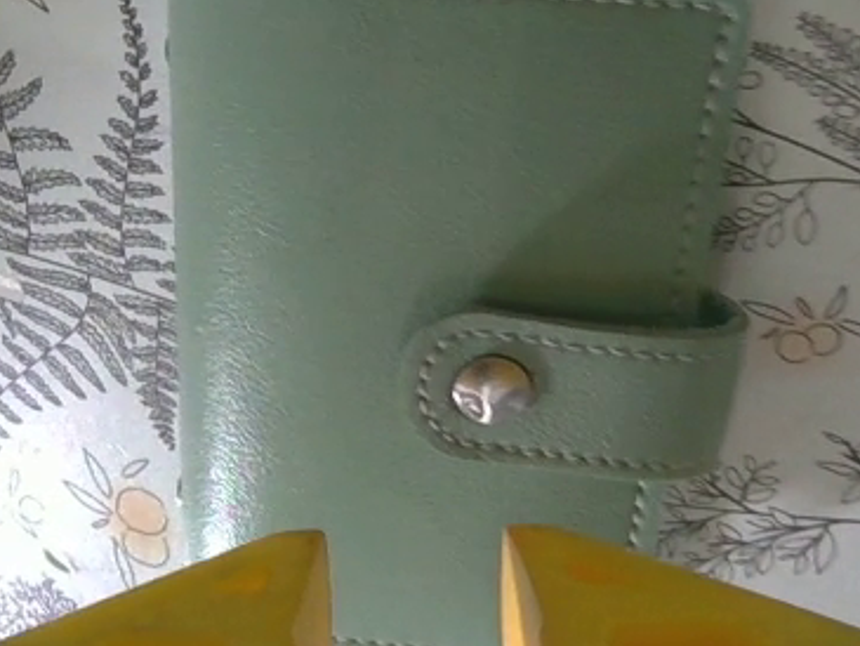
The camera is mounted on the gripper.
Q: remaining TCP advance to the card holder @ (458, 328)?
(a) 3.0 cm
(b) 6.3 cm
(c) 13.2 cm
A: (a)
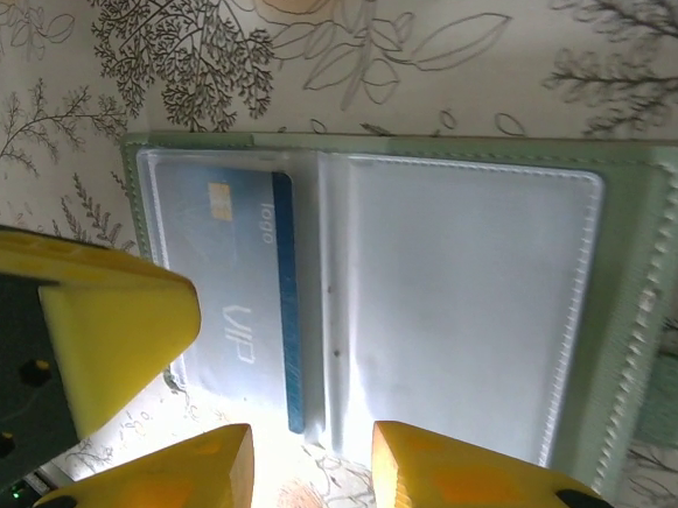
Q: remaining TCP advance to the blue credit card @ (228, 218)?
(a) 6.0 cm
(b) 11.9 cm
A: (a)
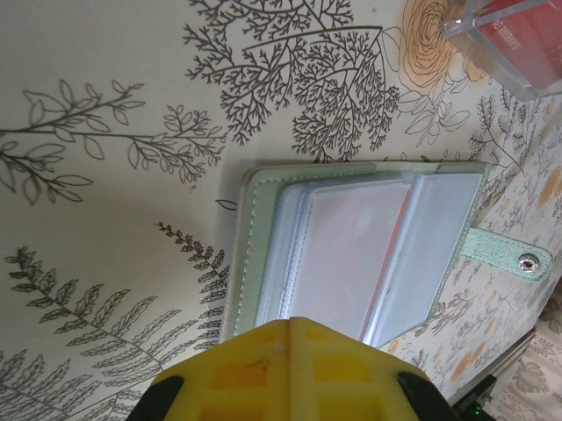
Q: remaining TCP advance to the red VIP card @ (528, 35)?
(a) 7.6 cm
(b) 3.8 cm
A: (a)
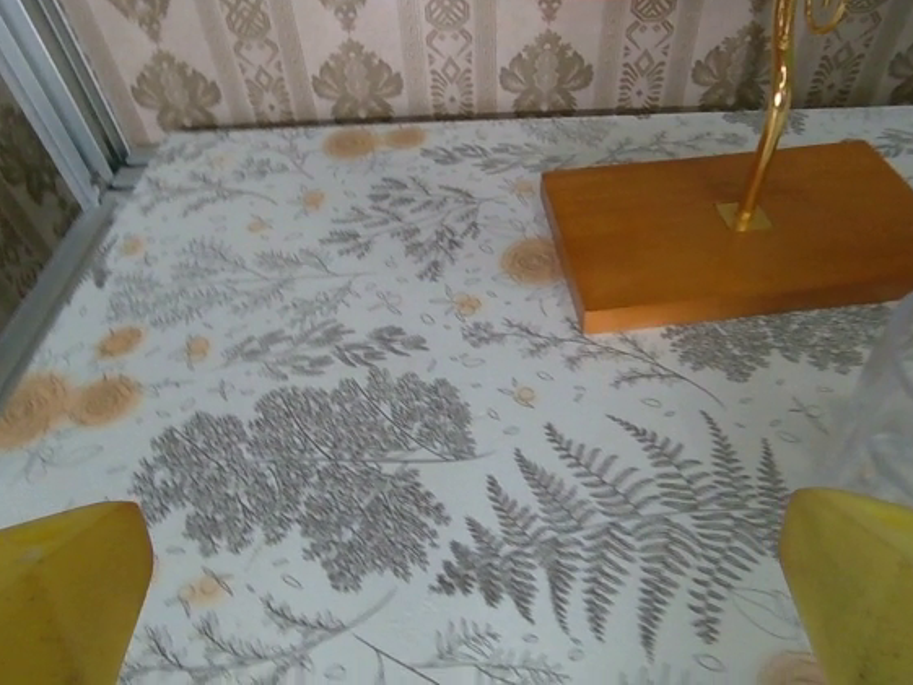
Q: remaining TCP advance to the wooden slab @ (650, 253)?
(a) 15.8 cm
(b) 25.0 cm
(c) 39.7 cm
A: (b)
